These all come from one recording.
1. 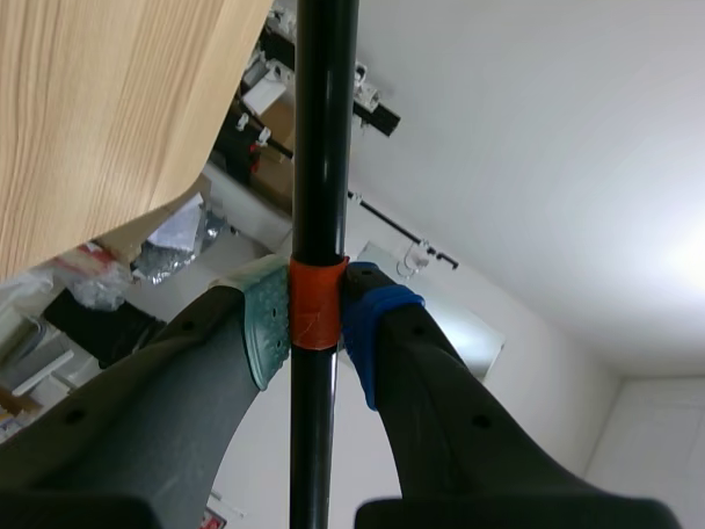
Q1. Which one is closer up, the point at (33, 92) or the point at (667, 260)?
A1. The point at (33, 92)

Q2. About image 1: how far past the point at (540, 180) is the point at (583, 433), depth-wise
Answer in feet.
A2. 2.4 ft

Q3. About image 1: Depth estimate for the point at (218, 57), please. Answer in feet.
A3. 1.2 ft

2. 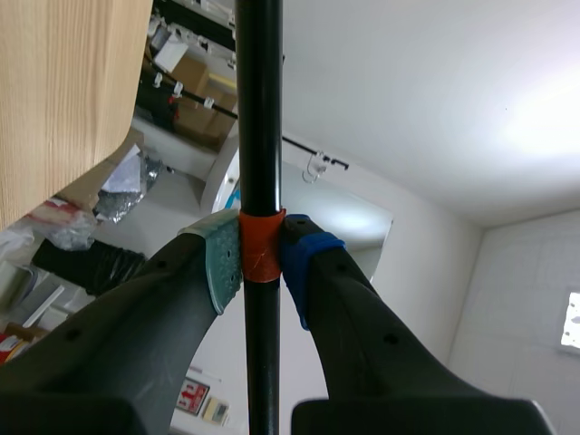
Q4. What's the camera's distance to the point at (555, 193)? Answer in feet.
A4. 6.2 ft

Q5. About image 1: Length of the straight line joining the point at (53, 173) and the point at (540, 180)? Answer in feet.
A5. 5.4 ft

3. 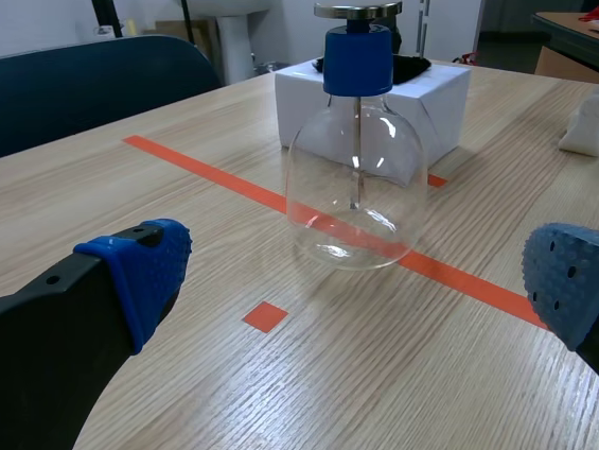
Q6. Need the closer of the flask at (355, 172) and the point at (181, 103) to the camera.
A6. The flask at (355, 172)

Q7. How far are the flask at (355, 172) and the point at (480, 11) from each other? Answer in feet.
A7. 9.6 ft

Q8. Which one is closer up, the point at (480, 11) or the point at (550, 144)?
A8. The point at (550, 144)

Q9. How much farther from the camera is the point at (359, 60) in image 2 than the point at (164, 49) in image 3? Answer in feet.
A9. 3.1 ft

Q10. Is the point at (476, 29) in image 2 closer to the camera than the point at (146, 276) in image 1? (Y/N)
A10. Y

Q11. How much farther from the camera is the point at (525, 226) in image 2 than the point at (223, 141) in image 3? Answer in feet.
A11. 5.8 ft

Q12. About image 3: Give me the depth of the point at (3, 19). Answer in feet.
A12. 4.7 ft

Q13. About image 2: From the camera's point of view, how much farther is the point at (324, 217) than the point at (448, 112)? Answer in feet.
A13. 2.6 ft

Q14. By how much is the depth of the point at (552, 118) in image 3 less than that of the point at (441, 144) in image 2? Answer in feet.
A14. 4.5 ft

